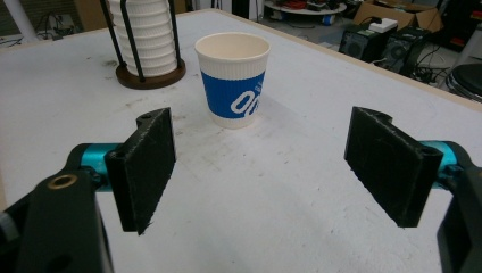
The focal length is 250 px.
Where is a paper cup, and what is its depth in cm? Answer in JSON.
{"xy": [233, 52], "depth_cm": 29.9}
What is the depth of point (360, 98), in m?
0.36
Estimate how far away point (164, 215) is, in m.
0.21
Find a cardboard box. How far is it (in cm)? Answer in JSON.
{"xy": [412, 14], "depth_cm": 206.0}
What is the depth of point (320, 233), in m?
0.20
